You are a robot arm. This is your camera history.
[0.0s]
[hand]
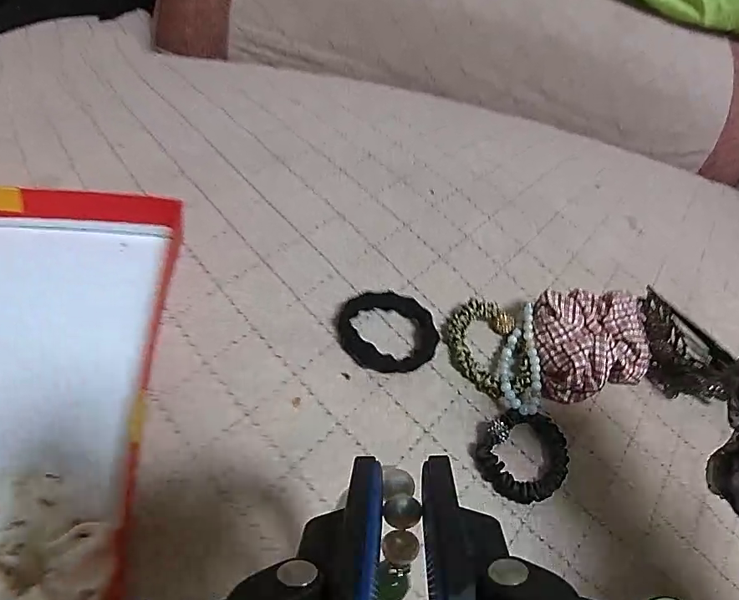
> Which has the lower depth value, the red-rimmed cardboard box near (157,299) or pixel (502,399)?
the red-rimmed cardboard box near (157,299)
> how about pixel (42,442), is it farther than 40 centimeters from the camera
no
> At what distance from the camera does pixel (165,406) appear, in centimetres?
23.2 centimeters
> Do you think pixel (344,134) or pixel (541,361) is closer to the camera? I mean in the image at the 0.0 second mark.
pixel (541,361)
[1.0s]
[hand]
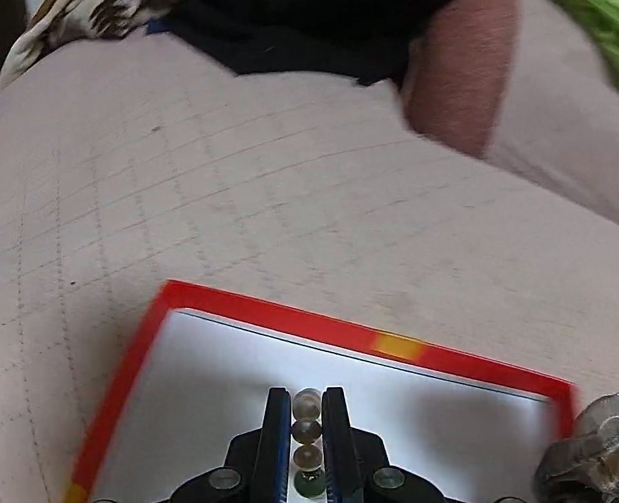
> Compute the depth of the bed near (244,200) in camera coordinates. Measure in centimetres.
30.5 centimeters
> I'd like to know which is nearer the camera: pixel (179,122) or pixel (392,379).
pixel (392,379)
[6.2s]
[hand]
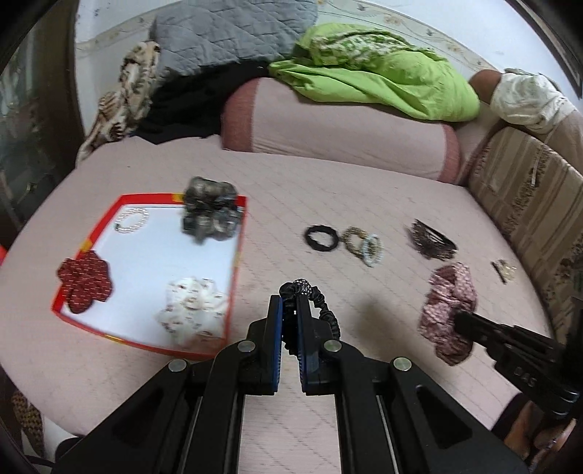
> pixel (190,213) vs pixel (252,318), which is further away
pixel (190,213)
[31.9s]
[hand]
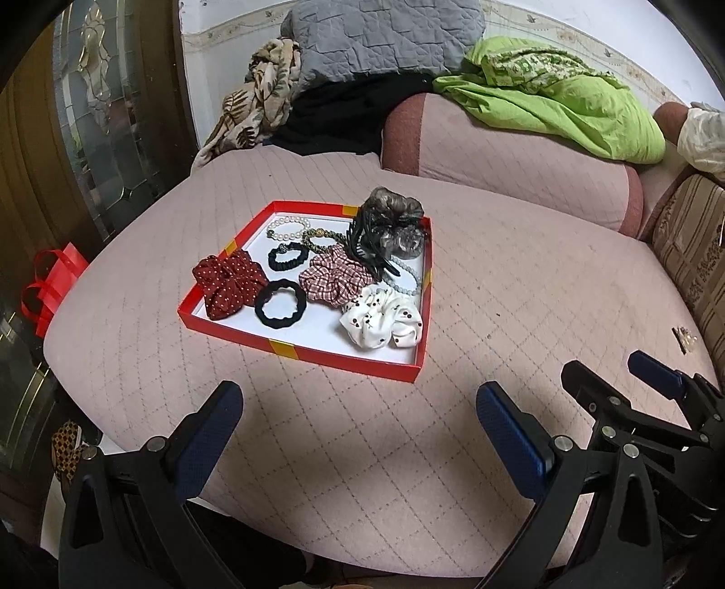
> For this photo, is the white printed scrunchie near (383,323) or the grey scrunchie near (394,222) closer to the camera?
the white printed scrunchie
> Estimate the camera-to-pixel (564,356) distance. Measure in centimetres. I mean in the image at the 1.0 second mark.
25.3 centimeters
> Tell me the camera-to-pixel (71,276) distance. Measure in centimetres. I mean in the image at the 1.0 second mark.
23.9 centimeters
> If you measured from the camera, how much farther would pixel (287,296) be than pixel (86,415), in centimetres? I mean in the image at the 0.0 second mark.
8.1 centimeters
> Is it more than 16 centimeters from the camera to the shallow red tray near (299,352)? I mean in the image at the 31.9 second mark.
yes
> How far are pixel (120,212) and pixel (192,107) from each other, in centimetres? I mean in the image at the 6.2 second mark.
41.2 centimeters
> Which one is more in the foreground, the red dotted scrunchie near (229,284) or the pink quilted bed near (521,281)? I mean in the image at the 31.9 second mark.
the red dotted scrunchie
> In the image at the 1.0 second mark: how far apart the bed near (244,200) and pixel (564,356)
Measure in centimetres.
27.5 centimeters
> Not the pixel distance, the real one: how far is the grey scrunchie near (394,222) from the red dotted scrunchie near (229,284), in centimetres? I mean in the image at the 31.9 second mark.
23.0 centimeters
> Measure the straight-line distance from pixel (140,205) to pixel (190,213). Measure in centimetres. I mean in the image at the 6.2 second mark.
15.4 centimeters
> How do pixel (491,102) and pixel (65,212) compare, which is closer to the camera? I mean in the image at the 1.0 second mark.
pixel (65,212)
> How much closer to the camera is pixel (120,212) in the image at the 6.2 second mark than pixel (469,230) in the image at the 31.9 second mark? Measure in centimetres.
10.2 centimeters
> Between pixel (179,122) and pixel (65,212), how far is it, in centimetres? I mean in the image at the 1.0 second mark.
13.9 centimeters
